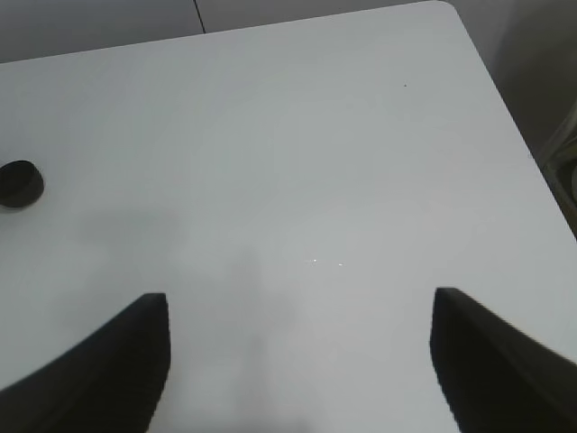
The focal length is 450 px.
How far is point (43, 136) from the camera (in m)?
0.497
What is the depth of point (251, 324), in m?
0.360
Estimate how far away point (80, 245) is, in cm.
41.3
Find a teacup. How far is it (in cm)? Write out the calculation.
Position in the image: (17, 183)
Endpoints: (22, 161), (22, 208)
Span in pixels = 208 - 161 = 47 px
Physical span: about 5.0 cm
Distance from the camera = focal length * physical span / span in pixels = 450 * 5.0 / 47 = 47.9 cm
